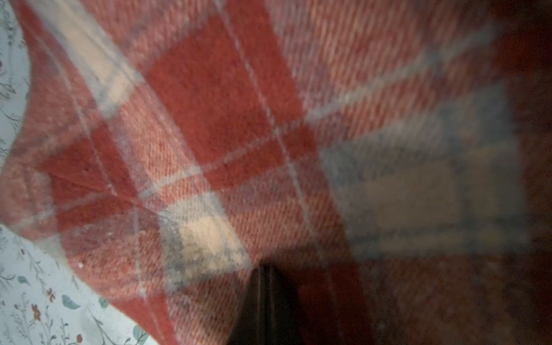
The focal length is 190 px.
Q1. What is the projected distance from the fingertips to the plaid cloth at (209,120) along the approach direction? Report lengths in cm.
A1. Approx. 1.7 centimetres

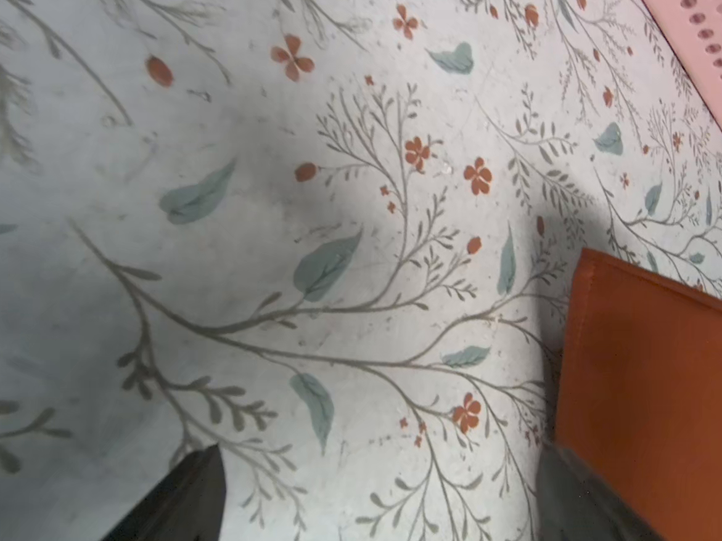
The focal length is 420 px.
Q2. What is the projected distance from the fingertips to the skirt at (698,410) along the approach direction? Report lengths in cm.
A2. Approx. 4.6 centimetres

